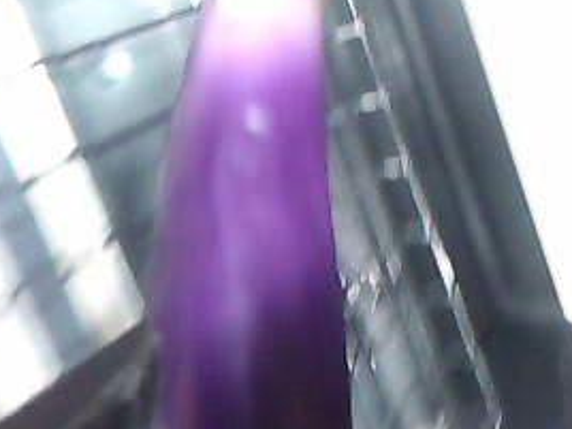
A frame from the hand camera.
**Question:** Q: distance between point x=487, y=269 and point x=395, y=60?
1. 29 cm
2. 5 cm
3. 9 cm
4. 16 cm
**Answer:** 3. 9 cm

**Question:** How much is the distance from point x=302, y=406 to point x=88, y=391?
1. 5 cm
2. 8 cm
3. 4 cm
**Answer:** 1. 5 cm

**Question:** the depth at point x=302, y=406?
1. 15 cm
2. 27 cm
3. 8 cm
4. 48 cm
**Answer:** 1. 15 cm

**Question:** Checking: how far is point x=462, y=248 from my camera right now?
1. 36 cm
2. 17 cm
3. 25 cm
**Answer:** 1. 36 cm

**Question:** am i right that point x=88, y=391 is further from camera than point x=487, y=269
1. No
2. Yes
**Answer:** 1. No

**Question:** Taking depth into account, what's the distance between point x=257, y=52 and point x=462, y=248?
1. 20 cm
2. 12 cm
**Answer:** 1. 20 cm

